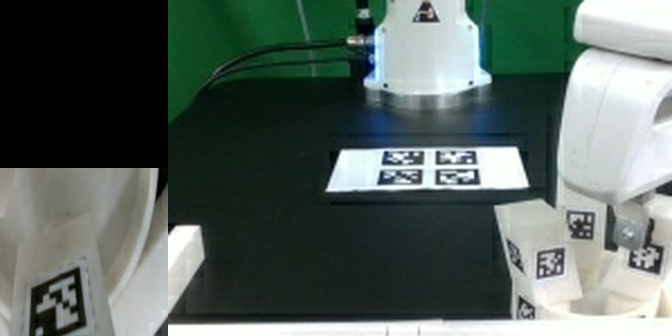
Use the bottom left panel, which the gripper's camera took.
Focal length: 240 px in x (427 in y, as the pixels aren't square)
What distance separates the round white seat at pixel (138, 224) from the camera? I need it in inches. I'd estimate 5.0 inches.
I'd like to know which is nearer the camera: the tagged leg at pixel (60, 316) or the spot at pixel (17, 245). The tagged leg at pixel (60, 316) is closer to the camera.
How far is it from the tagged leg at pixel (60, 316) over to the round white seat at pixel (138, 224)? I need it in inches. It comes to 2.4 inches.
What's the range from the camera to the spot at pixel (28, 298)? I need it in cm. Roughly 9.1 centimetres from the viewpoint.
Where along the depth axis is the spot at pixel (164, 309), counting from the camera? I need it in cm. Its depth is about 12.7 centimetres.
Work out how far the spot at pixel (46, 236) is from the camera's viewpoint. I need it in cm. It's about 11.1 centimetres away.
